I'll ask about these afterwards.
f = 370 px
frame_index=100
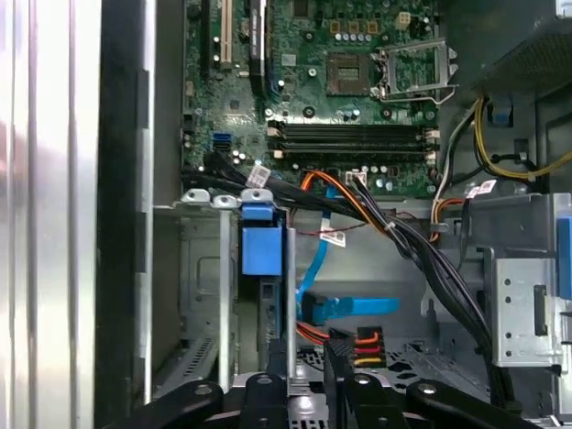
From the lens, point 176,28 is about 33 centimetres away.
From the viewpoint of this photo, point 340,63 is 35 centimetres away.
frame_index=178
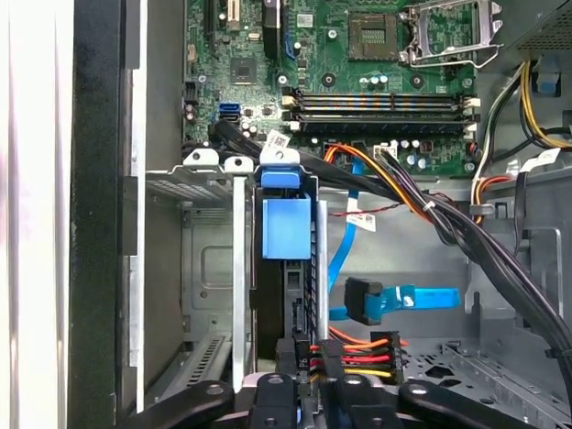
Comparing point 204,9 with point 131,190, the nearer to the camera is point 131,190.
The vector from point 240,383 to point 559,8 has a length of 29 centimetres.
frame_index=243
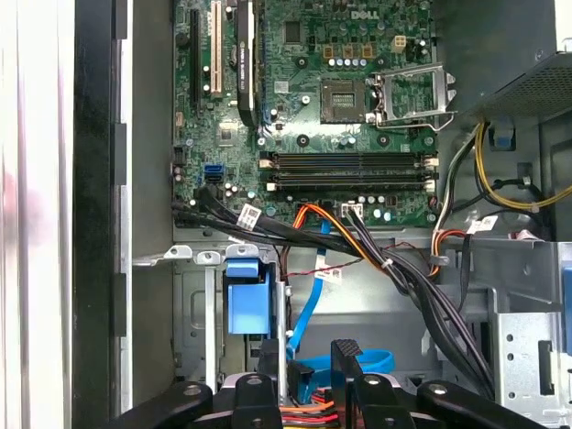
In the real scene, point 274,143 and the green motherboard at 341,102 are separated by 7 centimetres, point to point.
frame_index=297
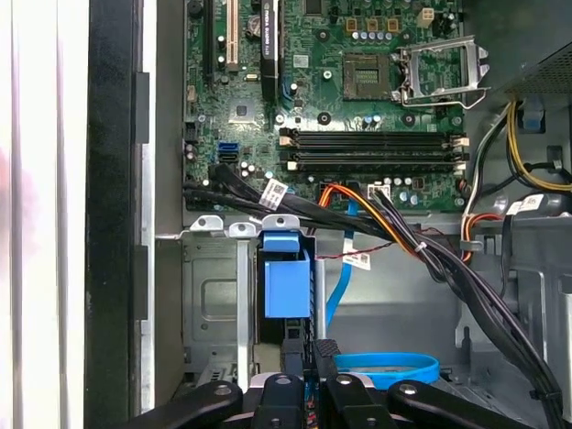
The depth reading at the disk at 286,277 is 17 centimetres.
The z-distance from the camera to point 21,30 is 33 centimetres.
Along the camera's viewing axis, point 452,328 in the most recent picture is 33 centimetres out.
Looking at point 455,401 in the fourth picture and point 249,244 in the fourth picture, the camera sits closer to point 455,401 in the fourth picture.
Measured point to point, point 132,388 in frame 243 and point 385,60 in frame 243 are 33 centimetres apart.
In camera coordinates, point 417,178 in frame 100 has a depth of 35 centimetres.
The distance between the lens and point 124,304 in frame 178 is 14 centimetres.
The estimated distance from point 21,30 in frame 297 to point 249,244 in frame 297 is 32 centimetres.
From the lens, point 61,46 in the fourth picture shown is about 33 centimetres away.
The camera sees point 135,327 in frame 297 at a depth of 15 centimetres.
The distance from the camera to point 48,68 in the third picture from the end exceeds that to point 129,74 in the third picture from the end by 17 centimetres.
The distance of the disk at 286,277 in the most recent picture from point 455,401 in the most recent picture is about 9 centimetres.
